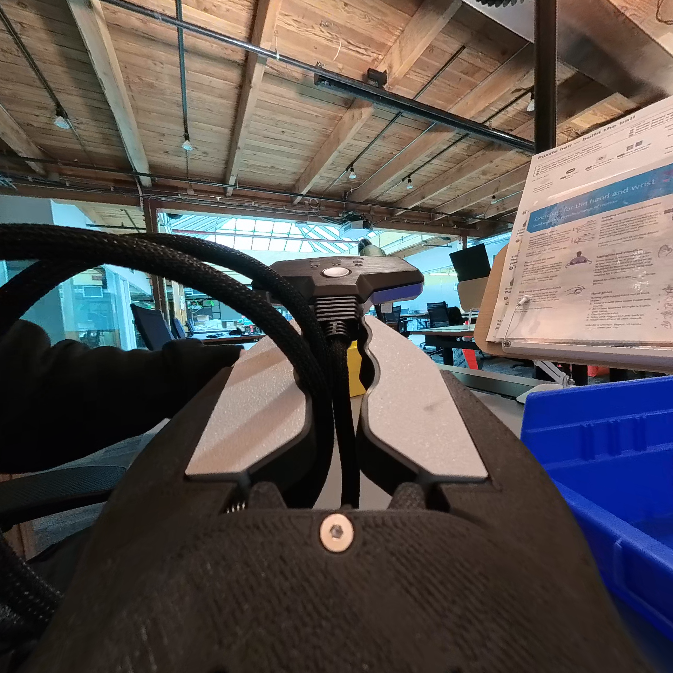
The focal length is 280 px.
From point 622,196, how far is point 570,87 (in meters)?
4.717

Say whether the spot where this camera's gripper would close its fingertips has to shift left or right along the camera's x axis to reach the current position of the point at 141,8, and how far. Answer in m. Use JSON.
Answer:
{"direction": "left", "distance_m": 1.323}

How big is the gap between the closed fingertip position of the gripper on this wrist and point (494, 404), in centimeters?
45.2

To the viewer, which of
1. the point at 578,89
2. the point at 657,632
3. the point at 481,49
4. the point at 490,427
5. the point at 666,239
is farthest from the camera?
the point at 578,89

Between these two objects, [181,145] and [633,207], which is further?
[181,145]

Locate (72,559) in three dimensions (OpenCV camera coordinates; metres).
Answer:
(-0.258, 0.218, 0.275)

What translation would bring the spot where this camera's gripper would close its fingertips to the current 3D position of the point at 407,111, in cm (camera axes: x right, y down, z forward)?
(75.0, -236.0, 282.4)

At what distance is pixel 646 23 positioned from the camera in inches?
81.22

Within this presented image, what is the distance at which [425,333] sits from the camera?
2400mm

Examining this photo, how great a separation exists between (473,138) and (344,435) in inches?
217.19

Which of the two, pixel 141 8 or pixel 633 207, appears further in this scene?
pixel 141 8

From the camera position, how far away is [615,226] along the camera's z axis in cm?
41.1

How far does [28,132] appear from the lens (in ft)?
11.292

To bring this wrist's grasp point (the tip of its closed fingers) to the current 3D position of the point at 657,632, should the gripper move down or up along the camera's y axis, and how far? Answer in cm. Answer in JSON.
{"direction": "down", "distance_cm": 15.5}

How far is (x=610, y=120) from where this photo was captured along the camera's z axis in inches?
158.17

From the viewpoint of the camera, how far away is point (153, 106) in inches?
126.72

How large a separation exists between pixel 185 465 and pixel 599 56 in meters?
3.808

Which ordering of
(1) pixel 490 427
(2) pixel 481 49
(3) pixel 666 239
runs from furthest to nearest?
(2) pixel 481 49, (3) pixel 666 239, (1) pixel 490 427

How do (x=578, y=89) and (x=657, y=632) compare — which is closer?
(x=657, y=632)

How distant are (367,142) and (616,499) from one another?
4952mm

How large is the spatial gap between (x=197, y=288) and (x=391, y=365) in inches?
2.48

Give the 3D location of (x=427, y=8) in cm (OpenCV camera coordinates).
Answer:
(74.2, -268.2, 231.2)

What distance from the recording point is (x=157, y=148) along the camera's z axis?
393.7cm

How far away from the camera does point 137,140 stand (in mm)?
3434

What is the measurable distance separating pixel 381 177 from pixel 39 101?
4438 millimetres

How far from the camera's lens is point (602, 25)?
6.657ft

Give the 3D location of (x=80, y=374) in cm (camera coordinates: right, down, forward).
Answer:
(-28.1, 4.2, 31.0)
